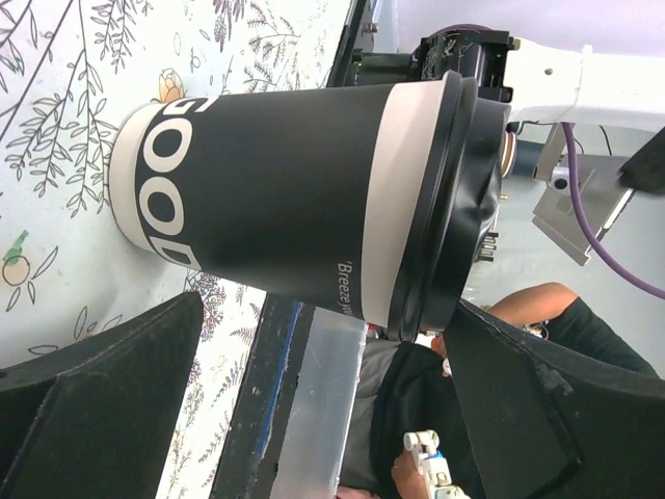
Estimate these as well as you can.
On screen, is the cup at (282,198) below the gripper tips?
no
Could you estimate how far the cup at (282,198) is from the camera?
around 11.4 cm
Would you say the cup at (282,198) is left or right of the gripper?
left
